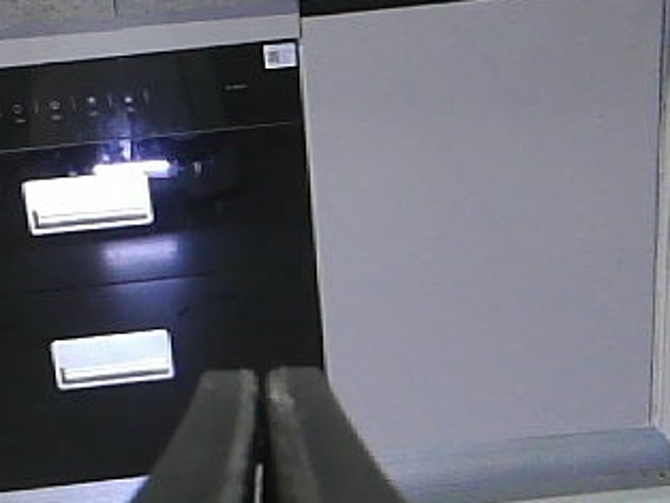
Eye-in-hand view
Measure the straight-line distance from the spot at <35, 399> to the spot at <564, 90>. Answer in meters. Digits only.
0.84
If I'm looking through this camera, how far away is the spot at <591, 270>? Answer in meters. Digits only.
1.51
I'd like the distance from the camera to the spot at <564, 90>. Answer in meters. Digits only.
1.40
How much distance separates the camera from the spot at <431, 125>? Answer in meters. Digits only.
1.40
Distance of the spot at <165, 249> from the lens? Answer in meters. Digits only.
1.44
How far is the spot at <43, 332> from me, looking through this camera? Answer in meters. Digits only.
1.47
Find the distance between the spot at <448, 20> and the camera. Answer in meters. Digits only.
1.34
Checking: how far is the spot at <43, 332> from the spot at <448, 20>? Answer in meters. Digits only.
0.69
